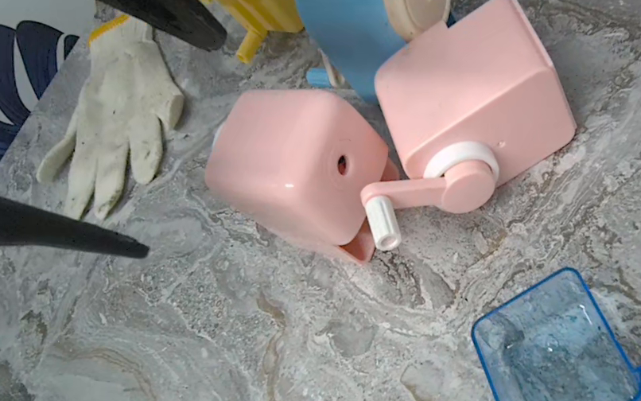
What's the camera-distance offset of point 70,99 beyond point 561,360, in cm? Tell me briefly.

Close to 40 centimetres.

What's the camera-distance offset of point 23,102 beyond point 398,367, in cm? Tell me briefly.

Close to 44 centimetres.

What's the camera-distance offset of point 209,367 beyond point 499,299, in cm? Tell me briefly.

Close to 9 centimetres.

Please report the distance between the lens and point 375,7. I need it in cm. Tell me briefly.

Looks like 26 centimetres.

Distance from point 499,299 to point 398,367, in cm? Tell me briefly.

Close to 6 centimetres.

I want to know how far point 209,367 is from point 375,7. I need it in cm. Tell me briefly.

The distance is about 21 centimetres.

